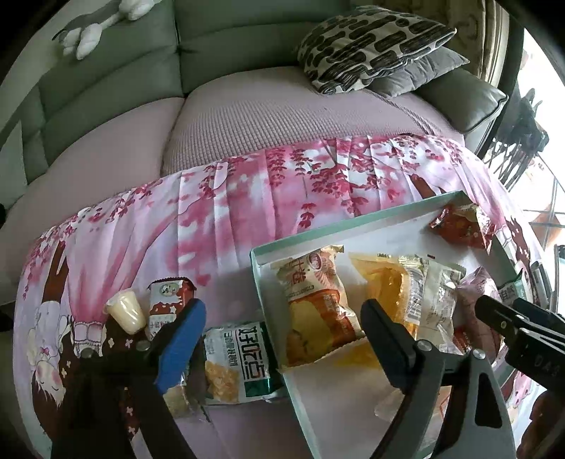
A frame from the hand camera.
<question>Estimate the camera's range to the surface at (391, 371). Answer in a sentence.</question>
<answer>The depth of the surface at (391, 371) is 67 millimeters.</answer>
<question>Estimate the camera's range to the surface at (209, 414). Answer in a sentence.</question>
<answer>The depth of the surface at (209, 414) is 133 millimeters.</answer>
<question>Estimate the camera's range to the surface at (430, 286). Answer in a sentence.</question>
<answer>The depth of the surface at (430, 286) is 160 millimeters.</answer>
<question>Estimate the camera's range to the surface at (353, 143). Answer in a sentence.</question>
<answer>The depth of the surface at (353, 143) is 305 millimeters.</answer>
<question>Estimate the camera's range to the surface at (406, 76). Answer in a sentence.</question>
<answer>The depth of the surface at (406, 76) is 358 millimeters.</answer>
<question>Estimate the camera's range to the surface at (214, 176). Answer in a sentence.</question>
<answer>The depth of the surface at (214, 176) is 278 millimeters.</answer>
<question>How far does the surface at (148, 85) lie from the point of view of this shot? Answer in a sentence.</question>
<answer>Along the camera's viewing axis, the surface at (148, 85) is 532 millimeters out.</answer>
